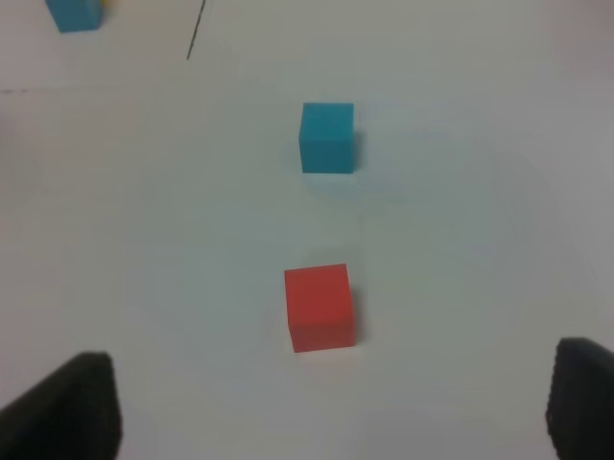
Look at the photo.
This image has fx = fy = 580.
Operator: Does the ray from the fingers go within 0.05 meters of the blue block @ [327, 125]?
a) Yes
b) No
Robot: a) Yes
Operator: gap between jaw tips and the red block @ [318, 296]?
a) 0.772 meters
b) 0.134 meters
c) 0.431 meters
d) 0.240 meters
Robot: d) 0.240 meters
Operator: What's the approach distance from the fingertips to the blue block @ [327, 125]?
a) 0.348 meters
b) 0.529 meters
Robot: a) 0.348 meters
